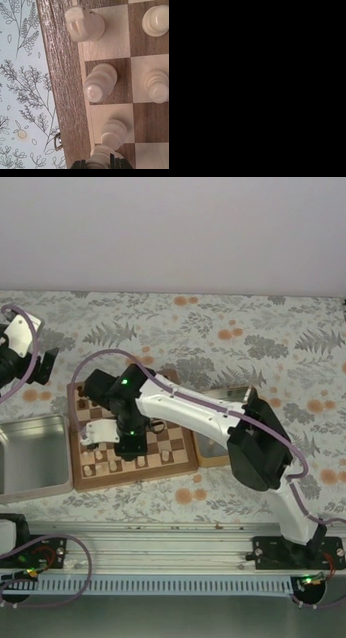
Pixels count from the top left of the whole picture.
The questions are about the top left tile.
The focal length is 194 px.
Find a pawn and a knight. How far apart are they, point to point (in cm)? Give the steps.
Pawn: at (157, 20), depth ≈ 8.9 cm
Knight: at (84, 23), depth ≈ 8.4 cm
Gap across the image ≈ 3.4 cm
Depth gap = 8.9 − 8.4 = 0.5 cm
Straight-line distance = √(gap across the image² + depth gap²) = √(3.4² + 0.5²) = 3.4 cm
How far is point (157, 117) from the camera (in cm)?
13.2
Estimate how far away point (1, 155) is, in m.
0.195
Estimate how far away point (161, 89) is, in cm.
9.9
